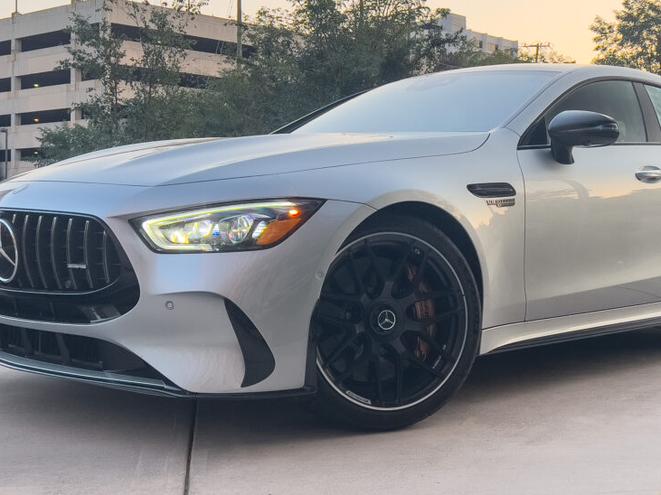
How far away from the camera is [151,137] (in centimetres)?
2024

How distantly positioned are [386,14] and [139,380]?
25535 millimetres

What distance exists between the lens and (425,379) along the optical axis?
3.90 m

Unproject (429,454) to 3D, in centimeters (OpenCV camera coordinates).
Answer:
(34, 73, 356)

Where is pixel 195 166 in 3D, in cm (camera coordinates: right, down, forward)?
(-48, -29, 372)

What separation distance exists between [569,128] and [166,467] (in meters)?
2.17

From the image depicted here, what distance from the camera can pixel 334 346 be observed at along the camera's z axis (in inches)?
145

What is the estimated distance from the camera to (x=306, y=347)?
3.55 metres

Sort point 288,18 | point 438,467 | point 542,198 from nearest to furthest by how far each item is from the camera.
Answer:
point 438,467 → point 542,198 → point 288,18

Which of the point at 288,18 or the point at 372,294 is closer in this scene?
the point at 372,294

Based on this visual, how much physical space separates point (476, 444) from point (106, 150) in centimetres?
222

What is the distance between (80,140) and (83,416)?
22140mm

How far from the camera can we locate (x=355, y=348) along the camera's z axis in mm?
3717

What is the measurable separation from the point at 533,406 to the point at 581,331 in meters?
0.49

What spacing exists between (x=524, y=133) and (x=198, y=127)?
26297 mm

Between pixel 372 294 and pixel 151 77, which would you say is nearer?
pixel 372 294

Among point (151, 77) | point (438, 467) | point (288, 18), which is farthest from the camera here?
point (288, 18)

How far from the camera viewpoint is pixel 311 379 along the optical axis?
3573 mm

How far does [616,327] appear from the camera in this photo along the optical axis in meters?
4.75

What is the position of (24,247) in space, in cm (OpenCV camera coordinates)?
(-111, 0, 381)

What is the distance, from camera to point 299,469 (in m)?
3.42

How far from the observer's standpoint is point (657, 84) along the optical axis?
5351 mm
